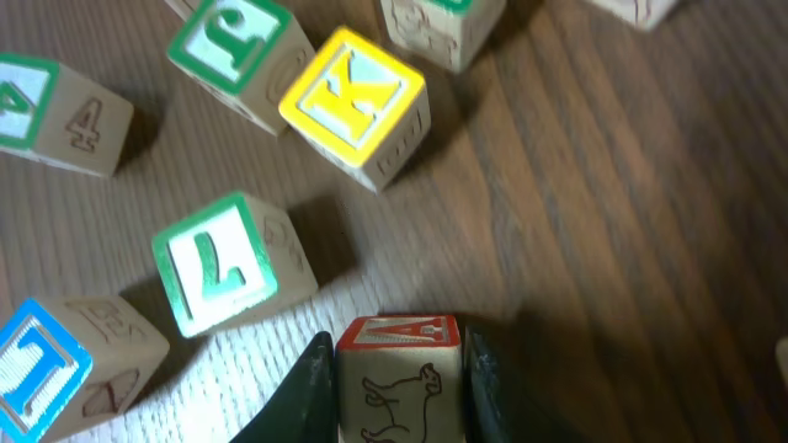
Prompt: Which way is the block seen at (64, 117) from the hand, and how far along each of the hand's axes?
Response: 10.5 centimeters left, 4.8 centimeters up, 5.7 centimeters forward

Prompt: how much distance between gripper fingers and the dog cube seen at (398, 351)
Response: 1.0 centimeters

